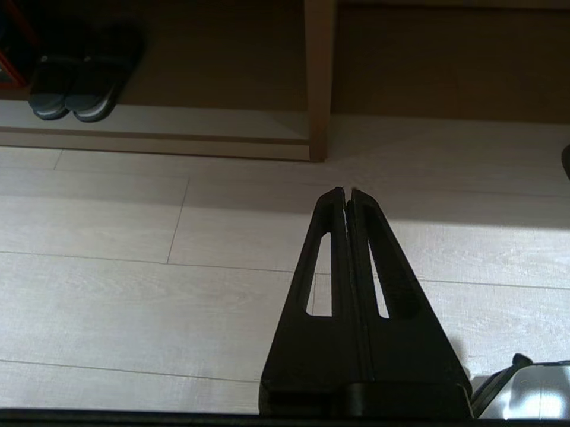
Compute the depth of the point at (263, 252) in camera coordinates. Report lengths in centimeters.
75.5 cm or so.
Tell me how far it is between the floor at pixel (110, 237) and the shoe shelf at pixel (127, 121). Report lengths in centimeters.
Estimated: 24.6 cm.
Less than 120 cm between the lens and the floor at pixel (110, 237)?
Yes.
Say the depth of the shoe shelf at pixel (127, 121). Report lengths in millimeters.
It's roughly 836 mm from the lens.
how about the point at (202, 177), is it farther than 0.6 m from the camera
Yes.
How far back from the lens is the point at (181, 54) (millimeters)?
913 mm, roughly.
